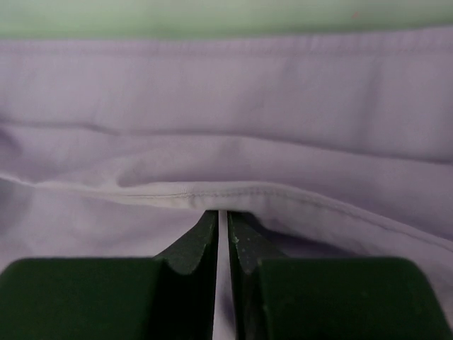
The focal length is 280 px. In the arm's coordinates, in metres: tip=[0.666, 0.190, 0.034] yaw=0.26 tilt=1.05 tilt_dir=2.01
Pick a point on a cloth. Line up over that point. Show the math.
Cloth: pixel (316, 134)
Going straight down, the gripper lands at: (221, 209)
Error right in the image ≈ 0.051 m
Error up in the image ≈ 0.041 m
Image right, in the arm's axes = (cos(yaw), sin(yaw)) = (cos(0.26), sin(0.26)) = (0.966, 0.257)
Image up, in the arm's axes = (-sin(yaw), cos(yaw)) = (-0.257, 0.966)
Move = error right * image right + error up * image up = 0.051 * (0.966, 0.257) + 0.041 * (-0.257, 0.966) = (0.039, 0.053) m
Goal = tip + move = (0.666, 0.190) + (0.039, 0.053) = (0.705, 0.243) m
Length of the move = sqrt(0.039^2 + 0.053^2) = 0.066 m
Already lined up (within 0.02 m)? 0.066 >= 0.02, so no
